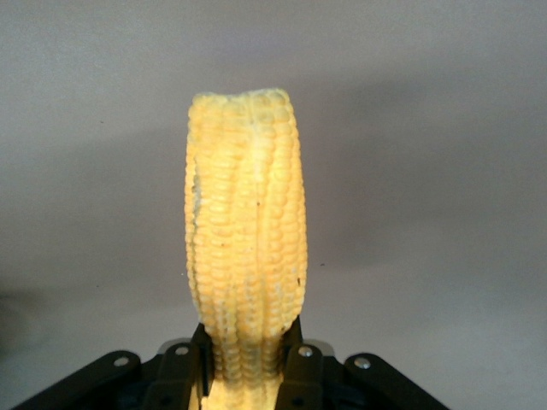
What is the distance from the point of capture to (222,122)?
0.113 metres

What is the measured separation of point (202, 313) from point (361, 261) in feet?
0.745

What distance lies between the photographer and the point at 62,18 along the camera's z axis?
0.226m

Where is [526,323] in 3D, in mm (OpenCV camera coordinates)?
(284, 133, 371)

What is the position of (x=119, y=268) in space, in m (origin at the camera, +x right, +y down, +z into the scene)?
(-0.146, 0.058, 0.308)

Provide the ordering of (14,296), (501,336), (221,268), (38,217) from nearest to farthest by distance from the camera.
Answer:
(221,268) < (38,217) < (14,296) < (501,336)

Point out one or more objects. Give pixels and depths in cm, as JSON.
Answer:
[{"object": "corn", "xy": [246, 222], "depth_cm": 11.7}]

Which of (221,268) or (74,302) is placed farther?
(74,302)

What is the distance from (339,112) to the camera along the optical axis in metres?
0.264

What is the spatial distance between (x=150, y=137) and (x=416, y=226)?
248 mm

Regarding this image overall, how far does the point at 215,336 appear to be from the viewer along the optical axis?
12.8 centimetres

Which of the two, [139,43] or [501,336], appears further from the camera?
[501,336]

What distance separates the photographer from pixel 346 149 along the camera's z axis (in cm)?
27.7

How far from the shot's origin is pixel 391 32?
24.3cm

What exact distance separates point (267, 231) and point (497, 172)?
0.271 m

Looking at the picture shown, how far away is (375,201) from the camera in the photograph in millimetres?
297

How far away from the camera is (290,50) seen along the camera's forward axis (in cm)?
24.4

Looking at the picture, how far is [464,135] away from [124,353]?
0.291 meters
